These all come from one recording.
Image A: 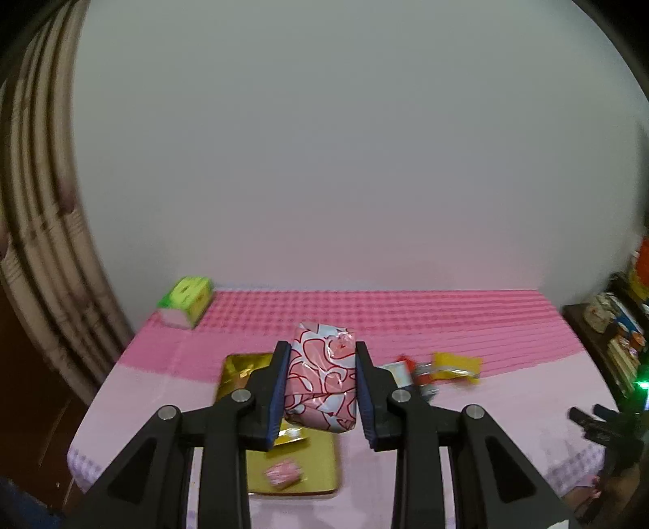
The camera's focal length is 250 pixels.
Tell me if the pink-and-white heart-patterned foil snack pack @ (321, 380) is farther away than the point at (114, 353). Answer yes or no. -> no
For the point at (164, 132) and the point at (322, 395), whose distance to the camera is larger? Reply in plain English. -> The point at (164, 132) is farther.
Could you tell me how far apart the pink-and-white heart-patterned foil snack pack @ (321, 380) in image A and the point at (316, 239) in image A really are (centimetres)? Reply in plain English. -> approx 49.8 cm
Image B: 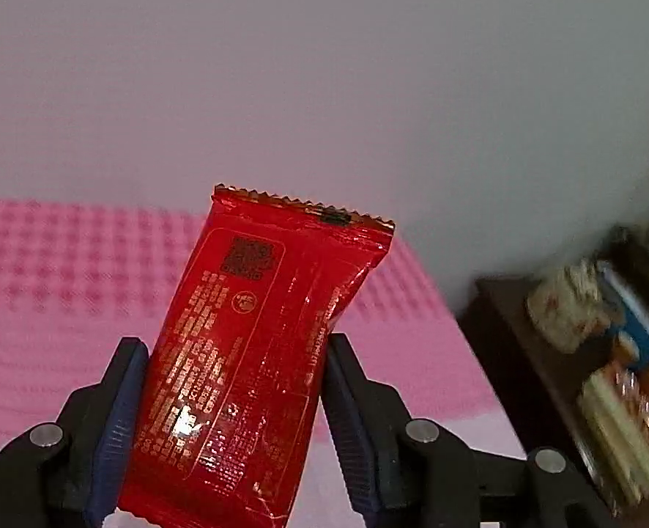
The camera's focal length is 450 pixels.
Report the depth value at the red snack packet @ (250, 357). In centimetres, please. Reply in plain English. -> Estimated at 11.1 cm.
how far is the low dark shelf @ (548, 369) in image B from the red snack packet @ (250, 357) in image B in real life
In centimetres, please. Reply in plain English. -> I get 71.1 cm.
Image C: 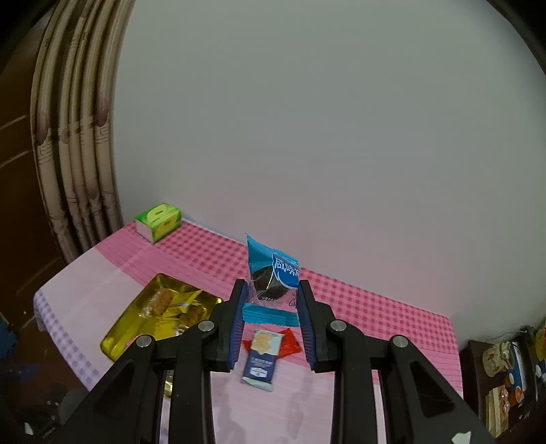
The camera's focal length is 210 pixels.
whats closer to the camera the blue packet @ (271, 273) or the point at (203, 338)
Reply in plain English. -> The point at (203, 338) is in front.
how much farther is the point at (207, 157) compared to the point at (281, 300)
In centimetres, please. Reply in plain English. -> The point at (207, 157) is 46.3 cm farther back.
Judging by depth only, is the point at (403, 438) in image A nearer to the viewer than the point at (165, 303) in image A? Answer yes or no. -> yes
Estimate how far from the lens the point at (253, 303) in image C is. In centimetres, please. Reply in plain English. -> Roughly 10.1 cm.
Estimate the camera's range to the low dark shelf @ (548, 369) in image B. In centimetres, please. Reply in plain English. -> 67.9 cm.
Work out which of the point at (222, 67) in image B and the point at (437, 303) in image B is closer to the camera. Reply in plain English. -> The point at (222, 67) in image B sits closer.
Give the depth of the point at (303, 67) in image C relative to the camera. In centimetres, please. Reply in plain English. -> About 36.9 cm from the camera.
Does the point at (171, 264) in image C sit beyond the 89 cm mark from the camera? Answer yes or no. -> no
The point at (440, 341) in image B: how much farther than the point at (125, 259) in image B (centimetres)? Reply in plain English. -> That's about 8.8 cm.
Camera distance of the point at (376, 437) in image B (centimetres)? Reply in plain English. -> About 8.2 cm.
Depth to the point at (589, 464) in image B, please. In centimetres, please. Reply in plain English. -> Maybe 53.4 cm.
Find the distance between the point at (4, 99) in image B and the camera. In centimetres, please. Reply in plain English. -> Maybe 35.3 cm.
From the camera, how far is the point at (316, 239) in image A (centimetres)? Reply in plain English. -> It's roughly 58.0 cm from the lens.
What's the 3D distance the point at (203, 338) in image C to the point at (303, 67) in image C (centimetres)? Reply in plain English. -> They're about 52.4 cm apart.
